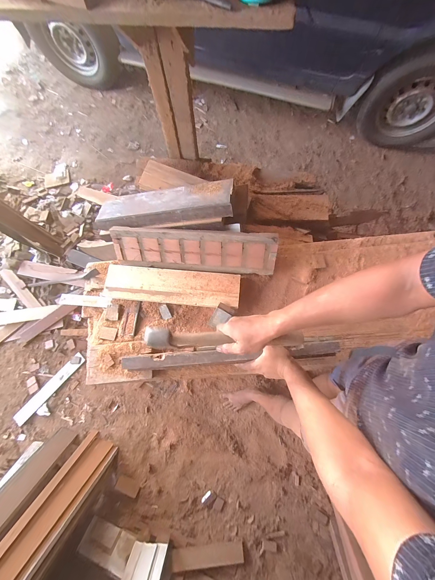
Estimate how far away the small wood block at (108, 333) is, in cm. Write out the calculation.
Endpoints: (99, 332), (116, 335)
Physical size ≈ 5.8 cm
Size in the image = √((116 - 99)² + (335 - 332)²) = 17 px
Focal length ≈ 230 px
Distance = focal length × physical size / size in the image = 230 × 5.8 / 17 = 78.5 cm
